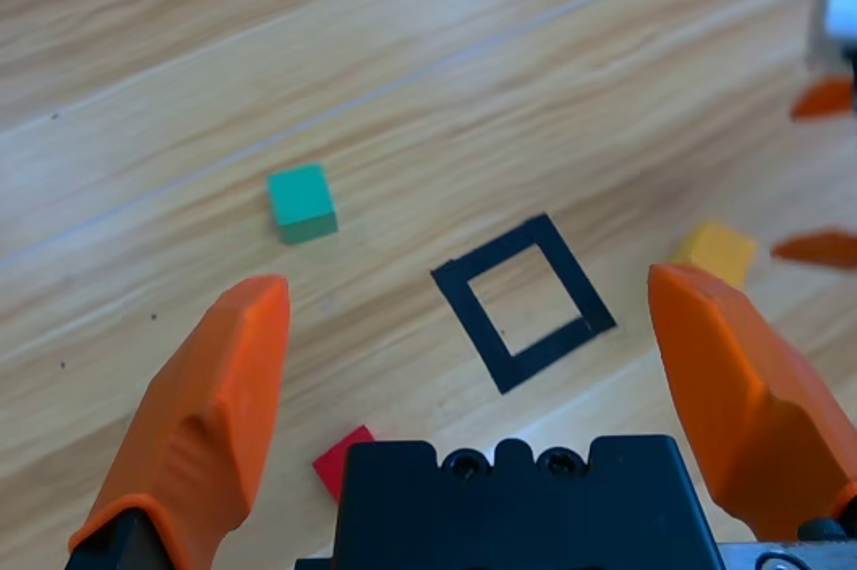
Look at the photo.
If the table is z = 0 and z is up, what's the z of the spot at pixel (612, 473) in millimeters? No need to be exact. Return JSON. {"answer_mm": 373}
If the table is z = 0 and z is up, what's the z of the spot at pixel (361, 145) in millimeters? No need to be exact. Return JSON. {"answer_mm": 0}
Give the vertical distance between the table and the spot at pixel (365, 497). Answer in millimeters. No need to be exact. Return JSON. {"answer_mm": 372}
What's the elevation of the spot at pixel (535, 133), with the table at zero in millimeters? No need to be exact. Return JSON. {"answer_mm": 0}
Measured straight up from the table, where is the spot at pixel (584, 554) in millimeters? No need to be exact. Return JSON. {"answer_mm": 380}
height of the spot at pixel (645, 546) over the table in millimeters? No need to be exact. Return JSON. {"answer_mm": 380}
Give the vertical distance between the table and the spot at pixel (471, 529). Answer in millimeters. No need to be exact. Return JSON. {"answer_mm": 376}
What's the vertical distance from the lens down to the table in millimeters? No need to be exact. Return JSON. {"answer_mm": 452}
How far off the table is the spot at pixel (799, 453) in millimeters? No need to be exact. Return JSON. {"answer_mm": 359}
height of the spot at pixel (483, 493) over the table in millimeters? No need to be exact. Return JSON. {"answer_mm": 373}
